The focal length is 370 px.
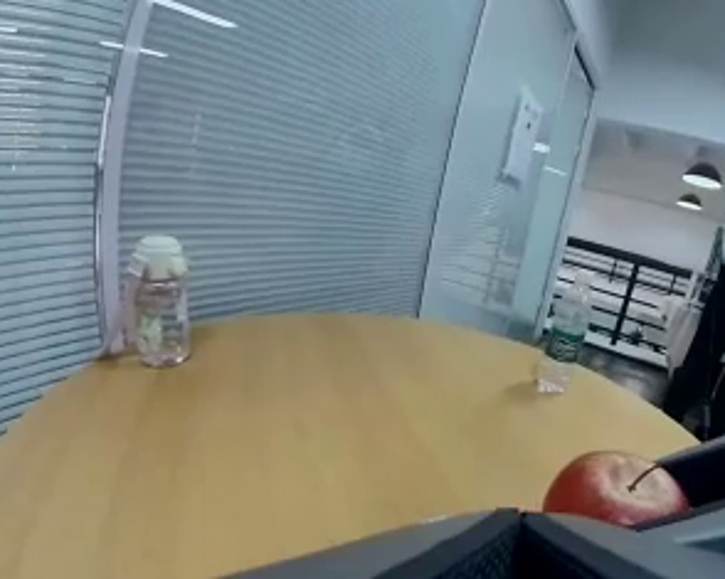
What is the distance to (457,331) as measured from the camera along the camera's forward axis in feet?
2.793

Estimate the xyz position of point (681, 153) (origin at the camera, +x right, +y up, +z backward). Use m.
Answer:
(3.414, 1.737, -3.098)

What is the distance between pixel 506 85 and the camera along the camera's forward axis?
4.988ft

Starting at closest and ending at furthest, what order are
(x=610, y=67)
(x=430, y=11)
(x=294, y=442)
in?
(x=294, y=442) < (x=430, y=11) < (x=610, y=67)

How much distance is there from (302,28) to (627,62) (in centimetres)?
306.4

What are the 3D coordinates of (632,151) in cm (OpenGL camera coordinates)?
(295.7, 176.3, -347.1)

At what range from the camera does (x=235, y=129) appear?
2.681 feet

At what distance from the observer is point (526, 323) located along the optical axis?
2.757m

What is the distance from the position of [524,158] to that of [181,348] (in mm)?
1874

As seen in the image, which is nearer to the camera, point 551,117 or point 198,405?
point 198,405

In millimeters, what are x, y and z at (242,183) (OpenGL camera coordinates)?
(-268, 231, -868)

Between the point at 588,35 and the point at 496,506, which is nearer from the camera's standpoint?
the point at 496,506

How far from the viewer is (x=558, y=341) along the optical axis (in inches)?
21.89

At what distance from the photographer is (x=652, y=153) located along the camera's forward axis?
3322 millimetres

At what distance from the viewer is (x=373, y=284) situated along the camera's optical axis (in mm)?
1282

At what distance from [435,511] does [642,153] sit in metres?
4.712

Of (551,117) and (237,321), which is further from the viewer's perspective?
(551,117)

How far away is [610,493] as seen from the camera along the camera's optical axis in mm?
126

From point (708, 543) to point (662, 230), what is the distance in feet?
15.253

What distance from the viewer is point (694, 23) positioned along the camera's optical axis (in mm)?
1973

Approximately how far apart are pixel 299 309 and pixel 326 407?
1.947 ft

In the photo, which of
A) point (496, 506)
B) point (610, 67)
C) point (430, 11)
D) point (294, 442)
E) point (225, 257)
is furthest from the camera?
point (610, 67)

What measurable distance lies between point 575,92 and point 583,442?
2732 mm
